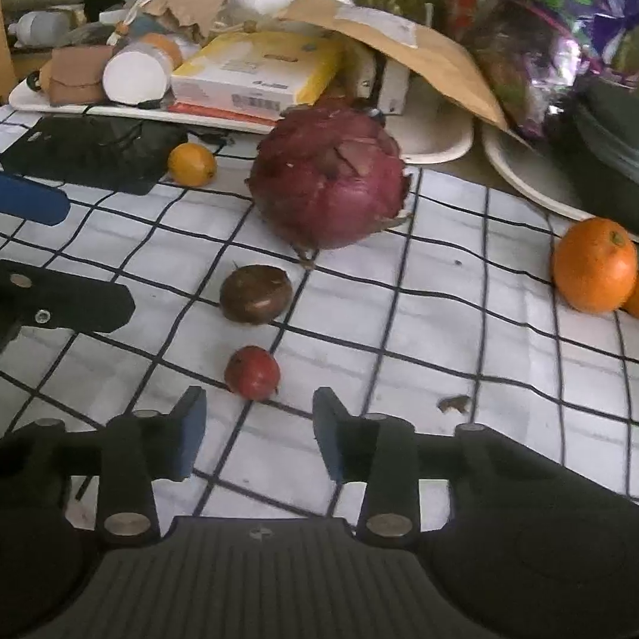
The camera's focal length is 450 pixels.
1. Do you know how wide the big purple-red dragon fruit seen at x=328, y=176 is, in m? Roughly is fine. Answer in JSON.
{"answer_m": 0.08}
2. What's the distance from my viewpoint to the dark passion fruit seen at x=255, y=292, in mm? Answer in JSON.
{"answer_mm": 198}
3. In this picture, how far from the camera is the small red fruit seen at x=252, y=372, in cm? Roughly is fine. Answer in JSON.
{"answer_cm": 18}
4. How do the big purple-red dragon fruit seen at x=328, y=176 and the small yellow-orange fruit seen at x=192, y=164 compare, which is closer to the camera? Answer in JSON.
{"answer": "big purple-red dragon fruit"}
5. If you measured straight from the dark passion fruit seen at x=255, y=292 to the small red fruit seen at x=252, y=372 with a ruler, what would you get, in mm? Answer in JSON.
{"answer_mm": 38}
